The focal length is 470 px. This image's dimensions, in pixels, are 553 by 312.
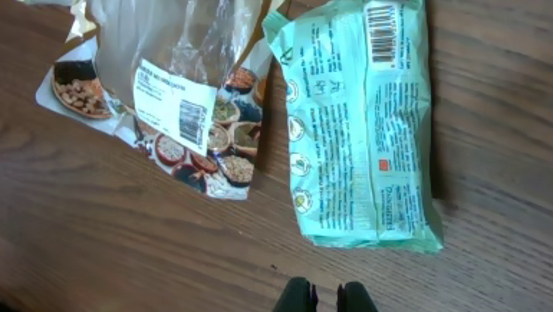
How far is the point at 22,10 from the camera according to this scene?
13.73 inches

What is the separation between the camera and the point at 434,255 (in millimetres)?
237

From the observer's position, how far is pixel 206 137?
25.1 centimetres

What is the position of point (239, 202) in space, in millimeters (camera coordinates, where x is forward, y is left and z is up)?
(297, 22, -28)

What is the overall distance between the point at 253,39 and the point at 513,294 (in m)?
0.181

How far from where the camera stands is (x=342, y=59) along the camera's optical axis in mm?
207

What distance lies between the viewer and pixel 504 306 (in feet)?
0.738

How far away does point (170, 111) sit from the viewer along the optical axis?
0.253m

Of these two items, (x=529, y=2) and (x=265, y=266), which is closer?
(x=529, y=2)

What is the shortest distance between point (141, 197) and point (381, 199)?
0.637 ft

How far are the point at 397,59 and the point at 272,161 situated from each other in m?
0.106

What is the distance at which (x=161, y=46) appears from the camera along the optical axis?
0.243 meters

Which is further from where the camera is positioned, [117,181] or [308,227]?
[117,181]

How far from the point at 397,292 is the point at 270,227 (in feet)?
0.276

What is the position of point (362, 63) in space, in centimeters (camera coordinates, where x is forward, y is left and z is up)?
(20.3, -3.8, 4.1)

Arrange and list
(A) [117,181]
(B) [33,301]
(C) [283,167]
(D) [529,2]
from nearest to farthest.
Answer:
(D) [529,2], (C) [283,167], (A) [117,181], (B) [33,301]

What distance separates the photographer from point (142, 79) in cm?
25.5

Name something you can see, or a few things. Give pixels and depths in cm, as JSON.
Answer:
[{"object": "green packet", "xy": [361, 114], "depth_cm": 20.8}]
